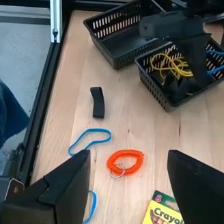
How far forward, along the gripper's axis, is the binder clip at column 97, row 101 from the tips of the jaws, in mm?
286
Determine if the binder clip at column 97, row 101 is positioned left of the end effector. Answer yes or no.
Yes
